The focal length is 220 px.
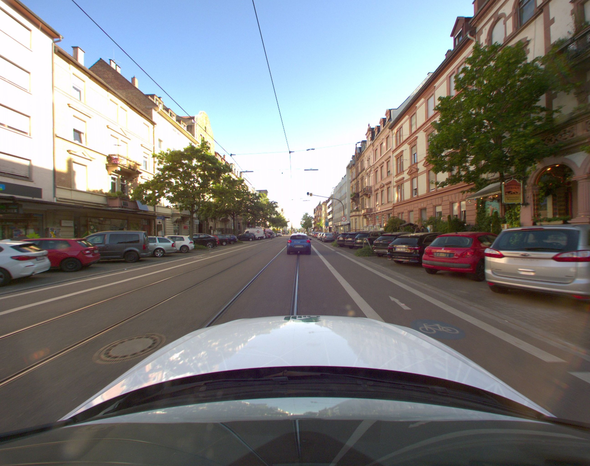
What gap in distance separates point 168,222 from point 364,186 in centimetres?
3360

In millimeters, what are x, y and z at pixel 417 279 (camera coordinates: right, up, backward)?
(3896, -1540, -7267)

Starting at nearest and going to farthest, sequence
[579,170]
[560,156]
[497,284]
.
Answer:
[497,284] → [579,170] → [560,156]

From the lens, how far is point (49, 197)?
604 inches

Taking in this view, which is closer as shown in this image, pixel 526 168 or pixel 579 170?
pixel 579 170

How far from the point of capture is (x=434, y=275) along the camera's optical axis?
771 cm

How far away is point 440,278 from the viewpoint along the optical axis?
23.6ft

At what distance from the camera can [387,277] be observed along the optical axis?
25.5 ft

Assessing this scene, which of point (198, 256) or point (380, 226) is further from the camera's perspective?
point (380, 226)

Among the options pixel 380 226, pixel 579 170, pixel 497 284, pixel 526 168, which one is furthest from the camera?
pixel 380 226

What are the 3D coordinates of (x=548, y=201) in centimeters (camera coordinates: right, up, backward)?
(1240, 151, -1101)

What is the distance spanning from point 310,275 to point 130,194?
77.4ft

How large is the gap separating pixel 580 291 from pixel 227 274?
29.1 feet

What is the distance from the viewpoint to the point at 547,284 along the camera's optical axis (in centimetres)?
427

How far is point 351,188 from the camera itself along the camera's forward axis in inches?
2097

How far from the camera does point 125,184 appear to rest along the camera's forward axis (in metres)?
22.2

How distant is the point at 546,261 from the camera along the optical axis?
432 cm

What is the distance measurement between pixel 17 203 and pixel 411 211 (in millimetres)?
31534

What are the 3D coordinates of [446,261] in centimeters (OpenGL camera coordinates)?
(472, -93, -707)

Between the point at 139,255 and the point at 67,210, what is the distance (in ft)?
28.7

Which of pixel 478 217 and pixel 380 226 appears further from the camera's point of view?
pixel 380 226

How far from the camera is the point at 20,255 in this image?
23.8 feet

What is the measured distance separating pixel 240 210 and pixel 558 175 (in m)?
32.0
